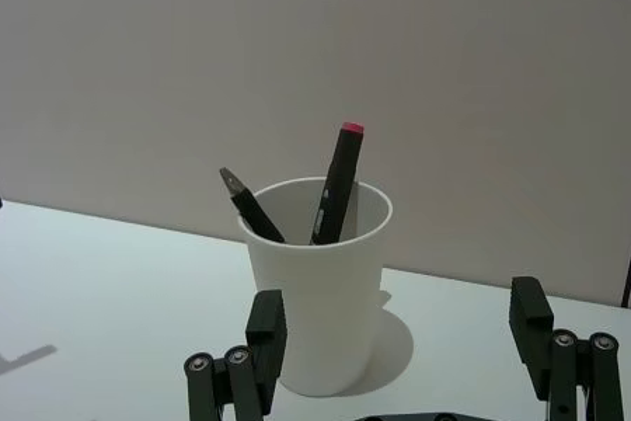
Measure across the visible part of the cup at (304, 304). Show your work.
Physical size: about 13.0 cm
Opposite edges: (293, 390), (321, 177)
Size in the image = sqrt((321 - 293)^2 + (390 - 177)^2) = 215 px
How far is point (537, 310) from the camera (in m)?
0.149
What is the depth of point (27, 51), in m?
0.490
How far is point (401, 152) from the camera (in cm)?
42.3
